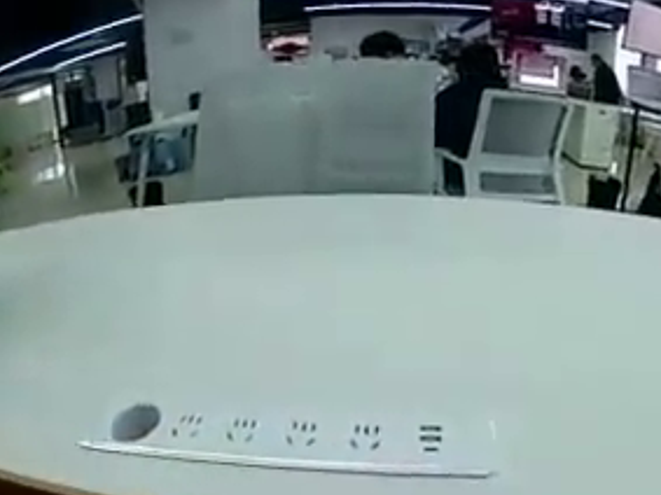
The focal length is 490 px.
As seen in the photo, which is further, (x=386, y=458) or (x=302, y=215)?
(x=302, y=215)

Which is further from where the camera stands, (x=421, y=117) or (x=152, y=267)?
(x=421, y=117)

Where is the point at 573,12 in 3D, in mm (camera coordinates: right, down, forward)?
(1494, -1671, 2722)

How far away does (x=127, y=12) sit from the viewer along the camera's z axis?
4.569 metres

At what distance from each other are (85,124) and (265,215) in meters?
5.088

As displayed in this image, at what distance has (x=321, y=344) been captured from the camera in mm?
410

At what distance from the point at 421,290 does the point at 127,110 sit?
5211 millimetres

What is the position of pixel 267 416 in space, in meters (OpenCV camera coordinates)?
(-0.045, 0.116, 0.326)

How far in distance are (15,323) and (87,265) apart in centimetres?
16.4

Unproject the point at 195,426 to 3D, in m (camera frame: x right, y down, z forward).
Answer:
(-0.097, 0.121, 0.320)

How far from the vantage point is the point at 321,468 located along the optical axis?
27.7cm

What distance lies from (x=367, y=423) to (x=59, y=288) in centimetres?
49.1

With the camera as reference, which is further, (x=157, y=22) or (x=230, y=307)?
(x=157, y=22)

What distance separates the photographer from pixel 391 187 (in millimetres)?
909

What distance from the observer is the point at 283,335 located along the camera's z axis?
427 mm

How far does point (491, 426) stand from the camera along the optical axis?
29.8 cm

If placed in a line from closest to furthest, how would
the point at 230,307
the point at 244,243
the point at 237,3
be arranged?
the point at 230,307, the point at 244,243, the point at 237,3

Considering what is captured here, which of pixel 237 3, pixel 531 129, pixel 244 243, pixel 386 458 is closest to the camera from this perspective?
pixel 386 458

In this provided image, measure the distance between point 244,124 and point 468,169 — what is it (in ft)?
4.907

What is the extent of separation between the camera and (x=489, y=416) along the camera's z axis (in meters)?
0.308

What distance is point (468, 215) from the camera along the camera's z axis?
0.725 metres

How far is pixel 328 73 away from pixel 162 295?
57.7 cm

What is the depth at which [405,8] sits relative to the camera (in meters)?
4.750
